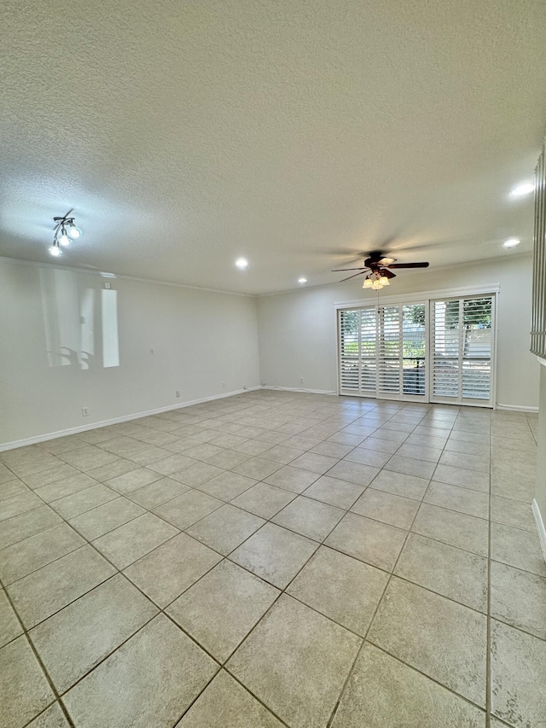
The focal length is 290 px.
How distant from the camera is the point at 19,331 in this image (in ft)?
13.1

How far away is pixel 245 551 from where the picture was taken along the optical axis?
73.0 inches

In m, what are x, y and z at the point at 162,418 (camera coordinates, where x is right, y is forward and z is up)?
(-2.03, 5.32, -1.00)

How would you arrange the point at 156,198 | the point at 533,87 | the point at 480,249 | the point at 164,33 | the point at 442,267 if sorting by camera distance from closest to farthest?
the point at 164,33
the point at 533,87
the point at 156,198
the point at 480,249
the point at 442,267

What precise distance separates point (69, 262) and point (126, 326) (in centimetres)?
131

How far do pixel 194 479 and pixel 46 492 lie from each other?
1378 mm

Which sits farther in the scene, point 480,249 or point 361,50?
point 480,249

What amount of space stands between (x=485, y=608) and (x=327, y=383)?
5422 mm

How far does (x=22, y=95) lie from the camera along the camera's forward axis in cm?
137

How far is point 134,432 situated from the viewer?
453 cm

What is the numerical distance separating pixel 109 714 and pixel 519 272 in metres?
6.39

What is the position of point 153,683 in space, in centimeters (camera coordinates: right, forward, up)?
(-47, 114, -126)

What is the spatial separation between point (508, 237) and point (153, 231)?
173 inches

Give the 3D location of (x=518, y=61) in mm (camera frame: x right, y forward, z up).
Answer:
(1101, 1301, 1356)

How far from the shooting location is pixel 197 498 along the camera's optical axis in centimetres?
249

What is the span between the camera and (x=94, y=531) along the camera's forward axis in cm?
213

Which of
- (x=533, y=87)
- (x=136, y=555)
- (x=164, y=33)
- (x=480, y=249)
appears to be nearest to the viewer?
(x=164, y=33)

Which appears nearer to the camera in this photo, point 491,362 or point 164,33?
point 164,33

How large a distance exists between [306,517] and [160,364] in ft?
14.7

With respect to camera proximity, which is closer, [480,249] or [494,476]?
[494,476]

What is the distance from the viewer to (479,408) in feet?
16.6

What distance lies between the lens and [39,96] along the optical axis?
1384mm

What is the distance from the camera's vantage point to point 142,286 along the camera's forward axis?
5.42 meters
